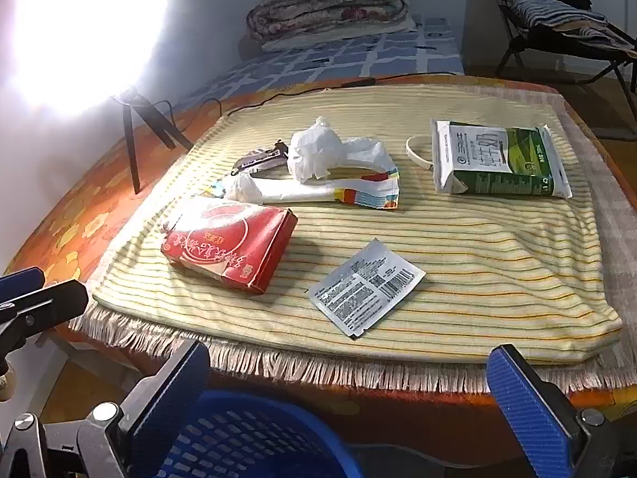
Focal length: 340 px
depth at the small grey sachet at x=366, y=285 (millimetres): 264
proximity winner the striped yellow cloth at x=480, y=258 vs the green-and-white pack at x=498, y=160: striped yellow cloth
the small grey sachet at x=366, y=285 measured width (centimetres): 7.9
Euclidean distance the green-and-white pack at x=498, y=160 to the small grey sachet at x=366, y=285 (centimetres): 18.7
